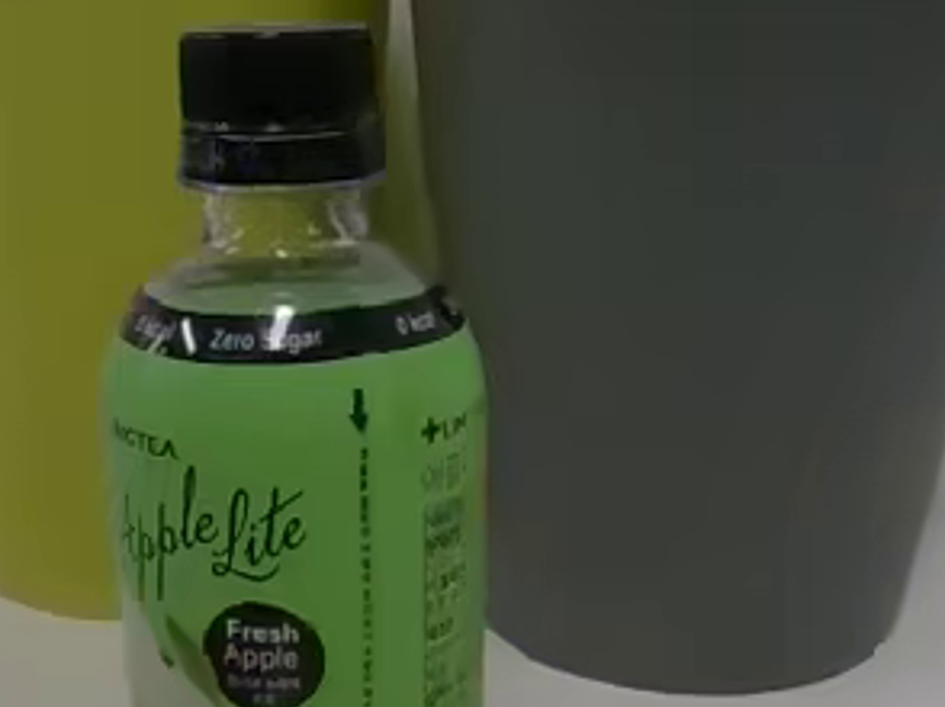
Not the length, the width: how wide is the black cap? (in cm) Reply in plain English. From the image, the width of the black cap is estimated at 2.8 cm.
Which one is closer up, the gray bin or the black cap? Reply in plain English. Of the gray bin and the black cap, the shallower in depth is the black cap.
Measure how far the gray bin at [724, 268] and the black cap at [281, 104] are from each other. (in cm) Reply in plain English. The distance separating the gray bin at [724, 268] and the black cap at [281, 104] is roughly 19.1 cm.
